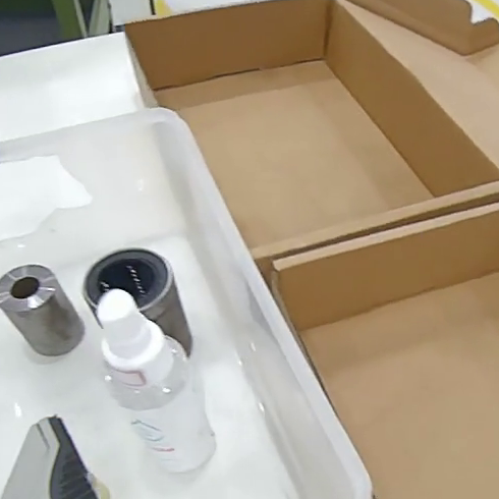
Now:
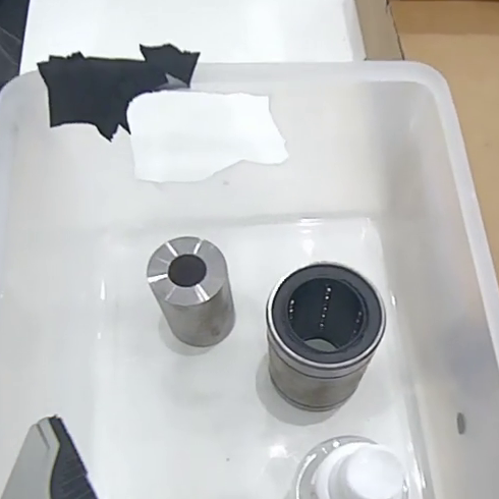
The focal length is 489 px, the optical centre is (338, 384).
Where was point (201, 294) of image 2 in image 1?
[36, 300]
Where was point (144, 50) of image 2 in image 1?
out of view
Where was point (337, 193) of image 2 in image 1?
[144, 221]
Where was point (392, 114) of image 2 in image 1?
[154, 148]
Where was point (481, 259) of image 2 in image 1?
[217, 211]
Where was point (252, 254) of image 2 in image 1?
hidden
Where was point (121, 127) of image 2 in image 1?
out of view
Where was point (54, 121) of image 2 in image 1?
out of view
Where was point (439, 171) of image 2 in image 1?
[189, 172]
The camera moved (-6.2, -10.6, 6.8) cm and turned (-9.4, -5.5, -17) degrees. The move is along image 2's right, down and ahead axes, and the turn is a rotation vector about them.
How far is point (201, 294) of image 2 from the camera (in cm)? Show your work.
In image 1: (36, 300)
Lens distortion: small
Without the rotation = (36, 300) rotated by (9.4, 5.5, 17) degrees = (131, 142)
Shift in y = 142 − 294 = -152 px
Pixels from centre = 142 − 384 = -242 px
Depth = (focal length × move down − pixels from centre × move ahead) ÷ shift = (489 × (-10.6) − (-242) × 6.8) ÷ (-152) = (-5183.4 − (-1645.6)) ÷ (-152) = -3537.8 ÷ (-152) = 23.3 cm
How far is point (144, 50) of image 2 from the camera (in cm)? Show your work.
In image 1: out of view, so can't triangulate
Depth ≈ 20.1 cm
